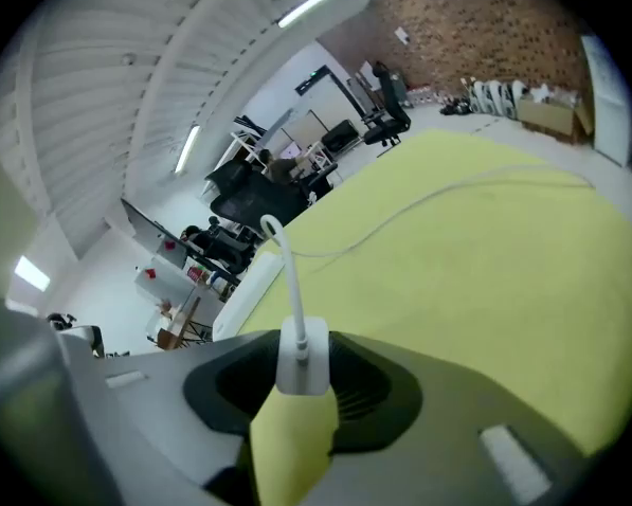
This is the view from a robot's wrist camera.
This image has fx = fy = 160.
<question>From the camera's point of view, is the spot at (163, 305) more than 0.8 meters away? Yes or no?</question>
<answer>yes</answer>
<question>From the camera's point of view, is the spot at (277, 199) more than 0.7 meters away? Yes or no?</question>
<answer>yes</answer>
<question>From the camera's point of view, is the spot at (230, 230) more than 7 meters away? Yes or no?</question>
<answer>no</answer>
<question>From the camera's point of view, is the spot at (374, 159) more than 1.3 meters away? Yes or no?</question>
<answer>yes</answer>
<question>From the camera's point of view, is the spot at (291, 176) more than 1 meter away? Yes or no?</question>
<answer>yes</answer>
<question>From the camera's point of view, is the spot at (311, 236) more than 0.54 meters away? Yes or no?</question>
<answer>no</answer>
